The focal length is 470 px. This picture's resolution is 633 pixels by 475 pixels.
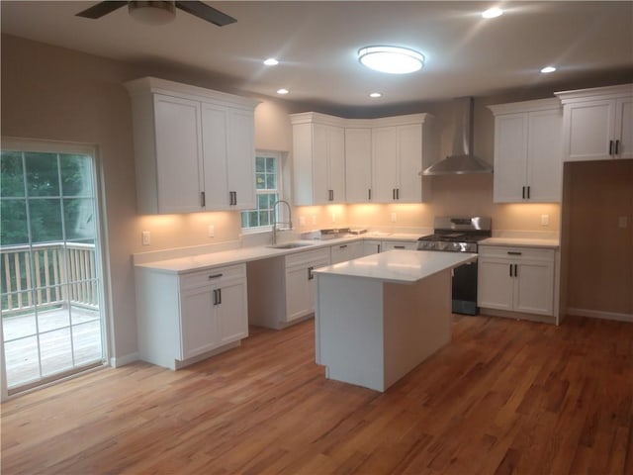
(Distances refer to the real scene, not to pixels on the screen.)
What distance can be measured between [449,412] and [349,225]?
4108 millimetres

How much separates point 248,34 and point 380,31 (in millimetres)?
937

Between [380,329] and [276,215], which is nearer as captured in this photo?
[380,329]

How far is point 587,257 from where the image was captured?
546 centimetres

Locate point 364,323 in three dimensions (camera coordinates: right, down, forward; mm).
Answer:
(359, 641, 3553)

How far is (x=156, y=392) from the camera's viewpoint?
3588 mm

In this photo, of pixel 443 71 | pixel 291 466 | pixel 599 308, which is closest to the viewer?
pixel 291 466

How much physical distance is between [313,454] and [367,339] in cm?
104

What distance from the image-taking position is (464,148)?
19.6 ft

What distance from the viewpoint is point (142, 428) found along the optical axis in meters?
3.04

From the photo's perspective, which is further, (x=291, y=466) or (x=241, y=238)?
(x=241, y=238)

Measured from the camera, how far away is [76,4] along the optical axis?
9.29 ft

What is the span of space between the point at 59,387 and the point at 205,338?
3.81ft

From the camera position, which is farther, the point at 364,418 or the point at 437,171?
the point at 437,171

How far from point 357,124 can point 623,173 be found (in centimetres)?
319

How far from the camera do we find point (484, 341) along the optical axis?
465 centimetres

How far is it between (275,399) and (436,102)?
14.7 feet

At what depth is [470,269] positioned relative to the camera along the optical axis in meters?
5.59

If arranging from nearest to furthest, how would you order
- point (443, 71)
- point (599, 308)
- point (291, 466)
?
point (291, 466), point (443, 71), point (599, 308)

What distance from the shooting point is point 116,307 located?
4.13 metres

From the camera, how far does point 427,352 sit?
4.19 meters

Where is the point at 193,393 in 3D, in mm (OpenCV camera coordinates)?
(-924, 1169, 3559)

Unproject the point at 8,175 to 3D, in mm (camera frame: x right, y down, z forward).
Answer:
(-2243, -450, 3453)
